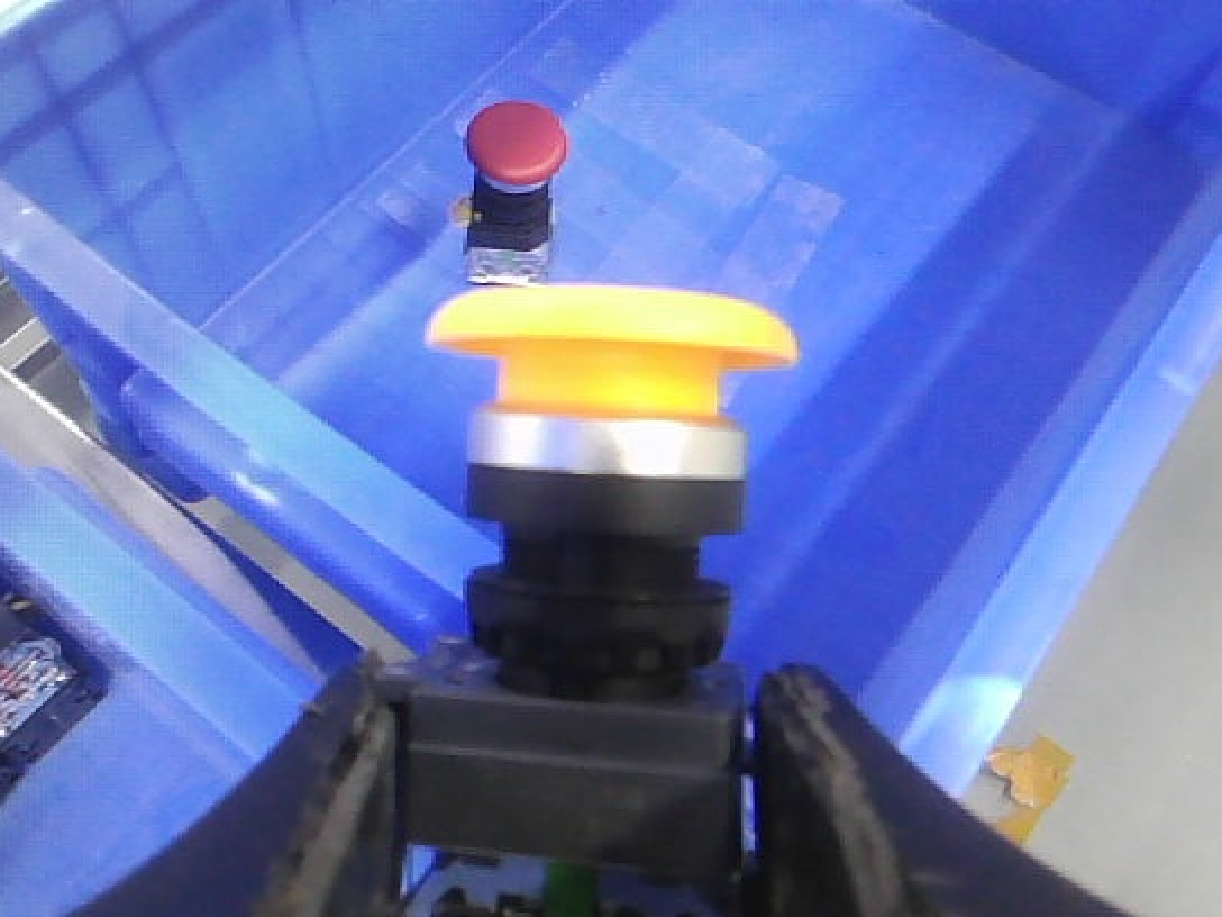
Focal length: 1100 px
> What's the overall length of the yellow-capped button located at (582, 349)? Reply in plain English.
The span of the yellow-capped button located at (582, 349) along its longest direction is 0.036 m.
